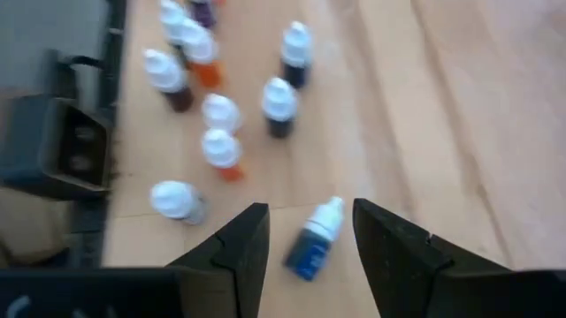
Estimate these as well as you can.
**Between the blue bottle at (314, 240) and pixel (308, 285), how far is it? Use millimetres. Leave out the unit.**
29

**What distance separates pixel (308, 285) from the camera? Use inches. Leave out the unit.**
6.2

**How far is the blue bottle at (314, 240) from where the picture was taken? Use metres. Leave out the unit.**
0.148

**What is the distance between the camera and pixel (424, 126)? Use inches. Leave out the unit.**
7.4

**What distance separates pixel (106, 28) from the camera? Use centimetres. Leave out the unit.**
22.2

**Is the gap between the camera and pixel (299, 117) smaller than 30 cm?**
Yes

